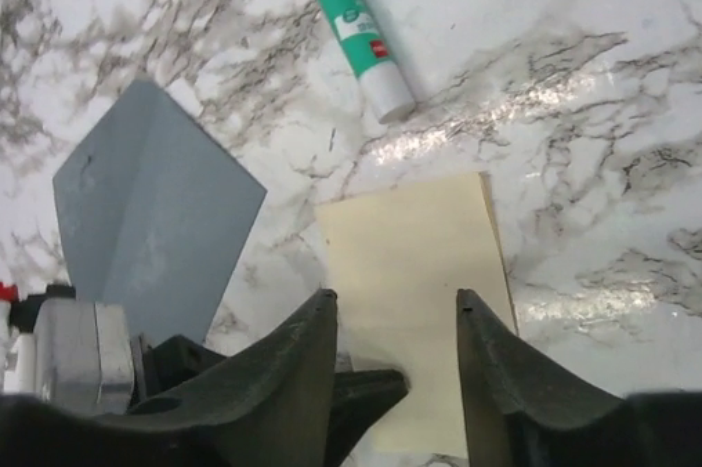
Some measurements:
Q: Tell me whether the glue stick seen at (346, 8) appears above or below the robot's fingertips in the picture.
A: The glue stick seen at (346, 8) appears above the robot's fingertips in the picture.
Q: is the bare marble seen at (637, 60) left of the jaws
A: No
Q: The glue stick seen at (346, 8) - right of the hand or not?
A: No
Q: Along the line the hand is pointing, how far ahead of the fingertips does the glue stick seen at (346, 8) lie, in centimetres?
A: About 15.7 cm.
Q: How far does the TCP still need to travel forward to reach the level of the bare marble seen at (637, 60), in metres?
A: The bare marble seen at (637, 60): 0.101 m.
